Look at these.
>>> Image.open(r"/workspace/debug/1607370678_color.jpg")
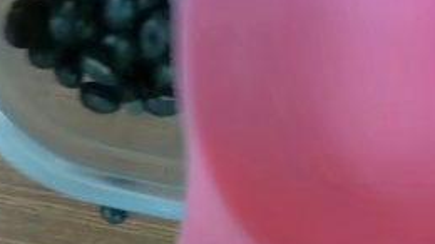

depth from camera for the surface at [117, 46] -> 11.7 cm from the camera.
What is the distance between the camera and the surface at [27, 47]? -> The depth is 11.3 cm.
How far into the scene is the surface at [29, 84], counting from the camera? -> Its depth is about 11.1 cm.
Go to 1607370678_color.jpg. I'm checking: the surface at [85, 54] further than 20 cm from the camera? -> no
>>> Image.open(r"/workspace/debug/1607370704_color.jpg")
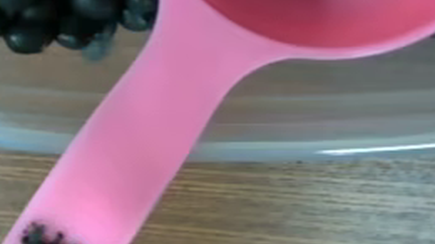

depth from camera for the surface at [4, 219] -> The camera is 19.8 cm from the surface at [4, 219].
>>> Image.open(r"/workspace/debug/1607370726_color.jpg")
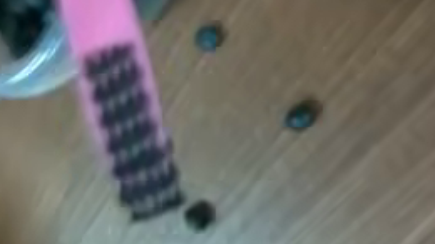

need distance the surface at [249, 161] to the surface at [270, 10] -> Around 5.5 cm, point to point.
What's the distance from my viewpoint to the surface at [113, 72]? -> It's roughly 12.3 cm from the lens.
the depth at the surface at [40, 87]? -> About 15.6 cm from the camera.
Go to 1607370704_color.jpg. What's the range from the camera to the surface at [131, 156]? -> 9.5 cm from the camera.
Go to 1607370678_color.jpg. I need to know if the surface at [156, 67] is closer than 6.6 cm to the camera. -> no
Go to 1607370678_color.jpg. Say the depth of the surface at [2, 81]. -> 10.5 cm, roughly.
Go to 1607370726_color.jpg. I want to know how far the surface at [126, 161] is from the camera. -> The camera is 12.5 cm from the surface at [126, 161].
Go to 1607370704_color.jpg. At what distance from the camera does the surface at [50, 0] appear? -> Estimated at 11.0 cm.
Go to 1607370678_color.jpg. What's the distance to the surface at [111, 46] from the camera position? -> About 11.7 cm.
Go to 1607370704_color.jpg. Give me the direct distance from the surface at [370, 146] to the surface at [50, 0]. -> Best guess: 7.0 cm.
